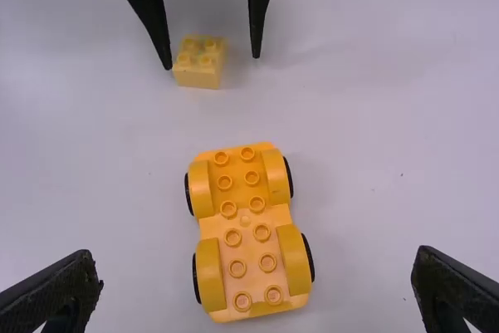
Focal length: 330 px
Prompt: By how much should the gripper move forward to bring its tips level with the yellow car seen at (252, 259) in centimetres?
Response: 5.4 cm

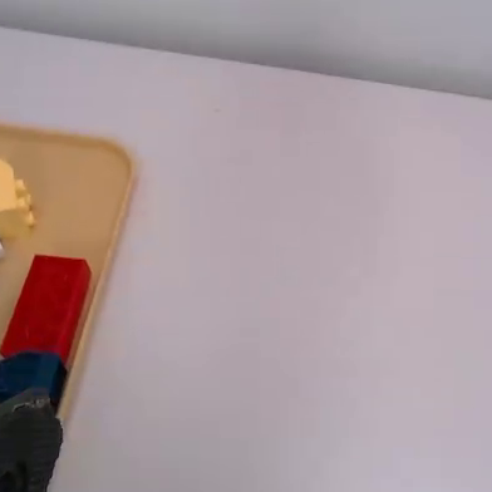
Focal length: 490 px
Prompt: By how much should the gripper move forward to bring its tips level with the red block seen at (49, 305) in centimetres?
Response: 17.1 cm

